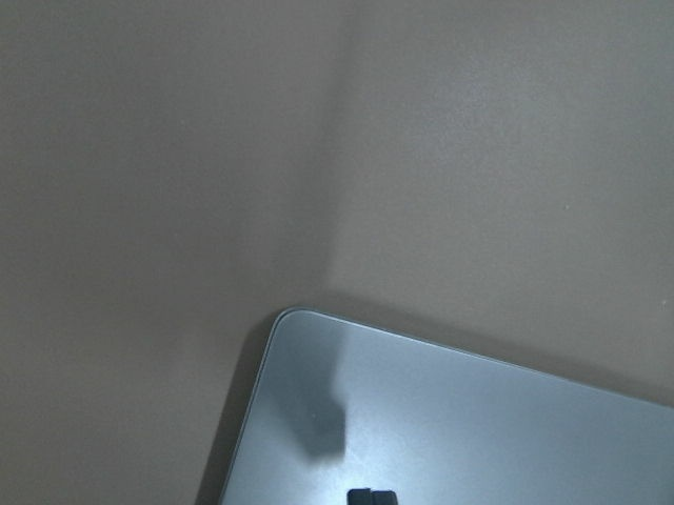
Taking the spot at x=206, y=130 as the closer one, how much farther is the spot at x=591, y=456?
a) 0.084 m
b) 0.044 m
b)
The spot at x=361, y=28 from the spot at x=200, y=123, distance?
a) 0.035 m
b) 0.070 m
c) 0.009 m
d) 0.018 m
b)
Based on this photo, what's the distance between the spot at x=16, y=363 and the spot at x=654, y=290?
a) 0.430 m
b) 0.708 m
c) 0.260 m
c)
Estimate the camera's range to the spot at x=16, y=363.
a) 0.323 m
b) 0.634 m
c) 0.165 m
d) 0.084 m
c)
